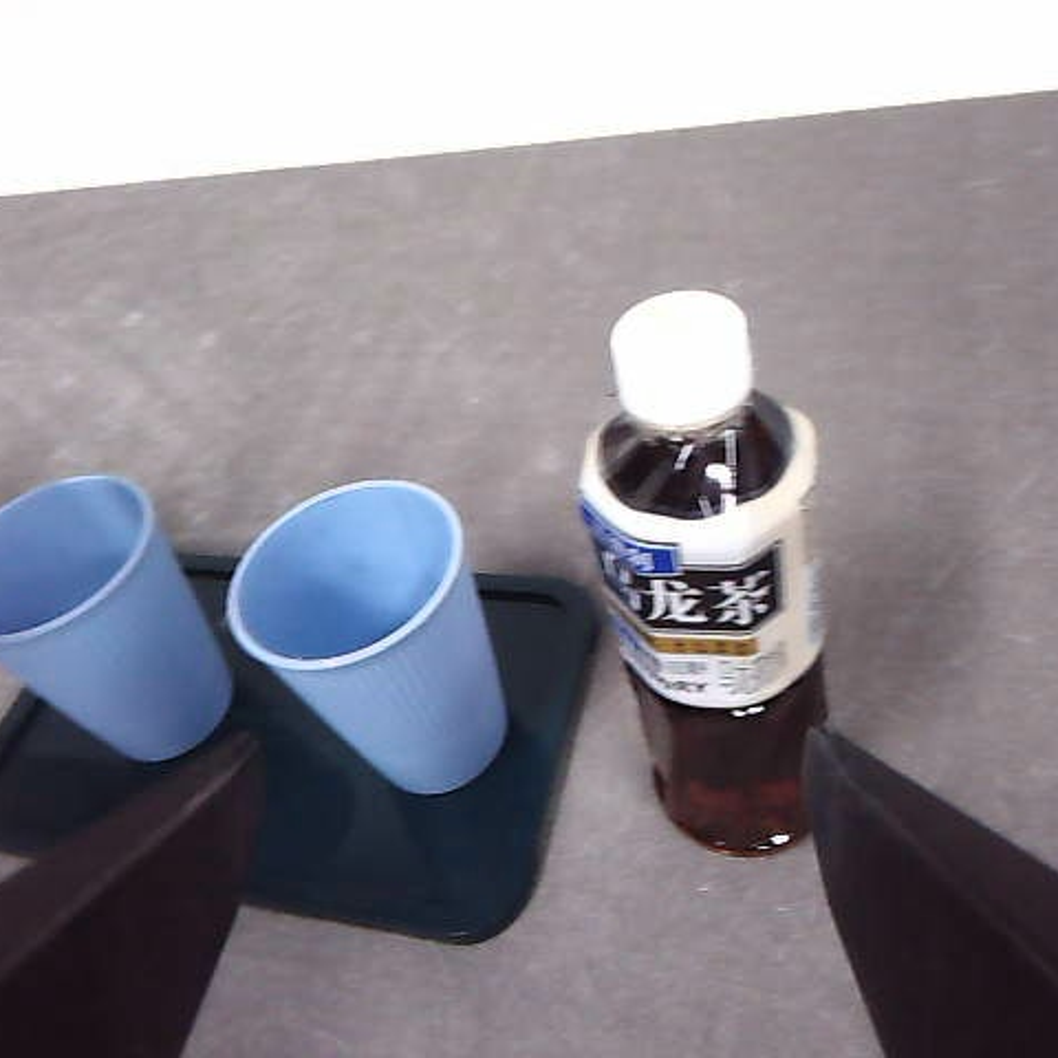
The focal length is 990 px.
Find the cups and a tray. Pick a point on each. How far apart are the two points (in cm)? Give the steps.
Cups: pixel (98, 620), depth ≈ 35.5 cm
Tray: pixel (472, 871), depth ≈ 36.3 cm
Gap in the image plane ≈ 16.2 cm
Depth gap = 36.3 - 35.5 = 0.8 cm
Straight-line distance = √(gap in the image plane² + depth gap²) = √(16.2² + 0.8²) = 16.2 cm
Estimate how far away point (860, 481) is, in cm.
45.3
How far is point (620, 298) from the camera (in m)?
0.58
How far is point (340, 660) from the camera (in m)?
0.31
